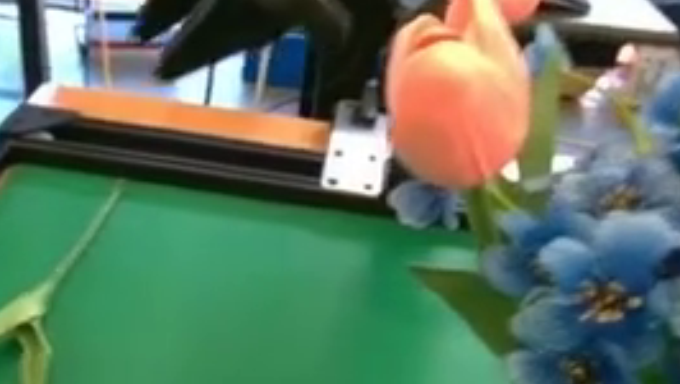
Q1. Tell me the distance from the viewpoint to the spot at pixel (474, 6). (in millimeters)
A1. 193

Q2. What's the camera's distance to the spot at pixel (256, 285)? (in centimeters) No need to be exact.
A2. 62

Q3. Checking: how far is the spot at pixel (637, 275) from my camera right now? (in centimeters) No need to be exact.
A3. 18

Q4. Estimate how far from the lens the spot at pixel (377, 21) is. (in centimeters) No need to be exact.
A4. 106

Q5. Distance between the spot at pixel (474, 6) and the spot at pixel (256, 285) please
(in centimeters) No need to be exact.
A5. 45

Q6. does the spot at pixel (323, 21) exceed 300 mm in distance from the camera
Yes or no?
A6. Yes

